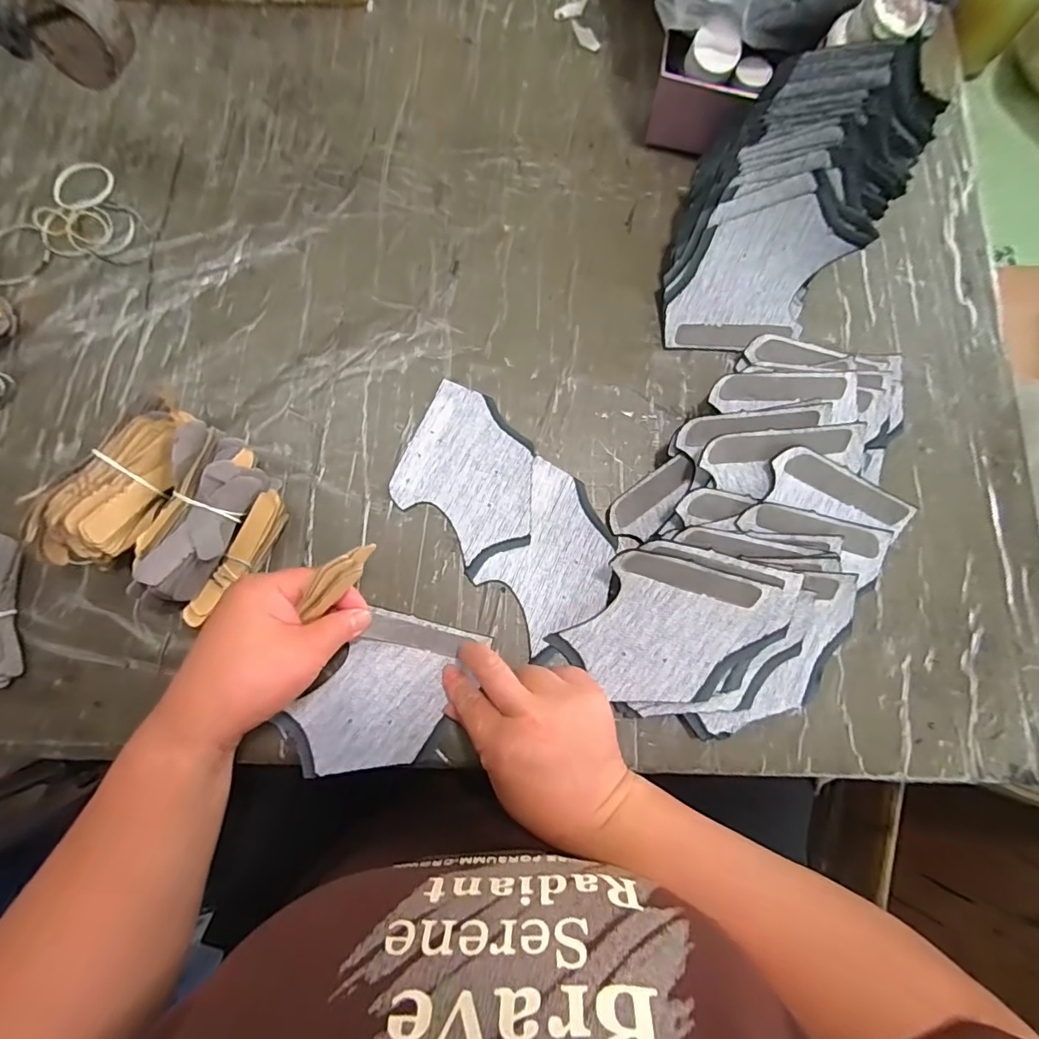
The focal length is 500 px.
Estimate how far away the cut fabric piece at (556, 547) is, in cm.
36.5
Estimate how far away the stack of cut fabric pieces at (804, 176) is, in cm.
36.5
